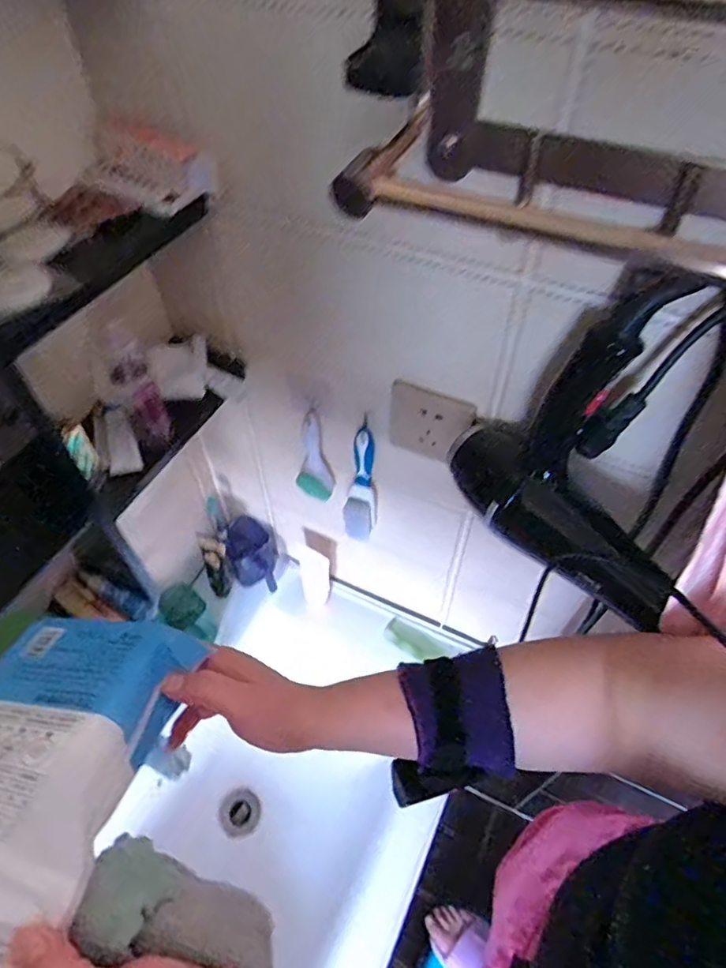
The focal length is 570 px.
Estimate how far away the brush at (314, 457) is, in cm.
68.3
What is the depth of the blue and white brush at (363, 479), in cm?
68.2
